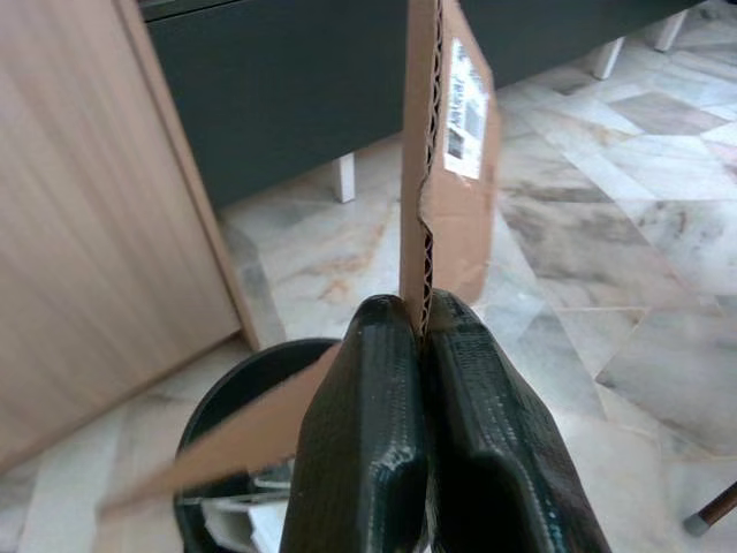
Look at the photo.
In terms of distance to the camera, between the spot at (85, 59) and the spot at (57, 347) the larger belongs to the spot at (57, 347).
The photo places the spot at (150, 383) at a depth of 85.5 cm.
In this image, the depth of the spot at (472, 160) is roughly 16.9 cm.
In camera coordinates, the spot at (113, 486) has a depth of 76.3 cm.
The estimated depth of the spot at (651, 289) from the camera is 99.1 cm.
